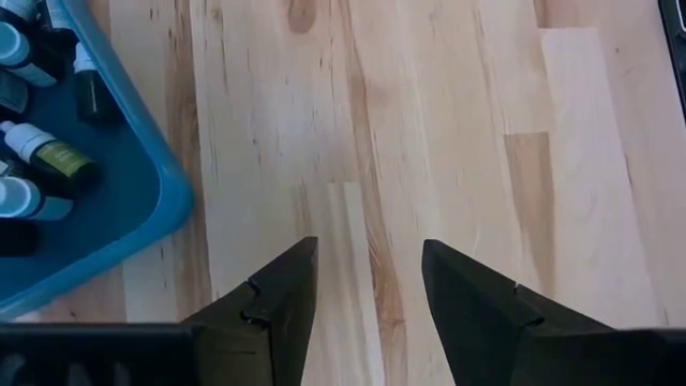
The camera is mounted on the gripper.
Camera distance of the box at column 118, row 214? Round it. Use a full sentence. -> Looking through the camera, the box at column 118, row 214 is about 7 inches away.
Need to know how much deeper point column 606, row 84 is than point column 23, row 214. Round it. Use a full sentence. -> Depth-wise, point column 606, row 84 exceeds point column 23, row 214 by 3 inches.
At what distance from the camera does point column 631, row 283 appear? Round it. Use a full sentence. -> Relative to the camera, point column 631, row 283 sits at a depth of 9 inches.
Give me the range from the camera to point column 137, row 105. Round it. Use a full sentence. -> Seen from the camera, point column 137, row 105 lies at a depth of 6 inches.
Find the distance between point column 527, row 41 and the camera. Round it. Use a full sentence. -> The scene depth at point column 527, row 41 is 9 inches.
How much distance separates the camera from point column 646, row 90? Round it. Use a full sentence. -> The camera sees point column 646, row 90 at a depth of 9 inches.
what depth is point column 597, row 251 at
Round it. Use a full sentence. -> Point column 597, row 251 sits 9 inches from the camera.
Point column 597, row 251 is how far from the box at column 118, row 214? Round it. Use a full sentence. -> The box at column 118, row 214 and point column 597, row 251 are 11 inches apart.
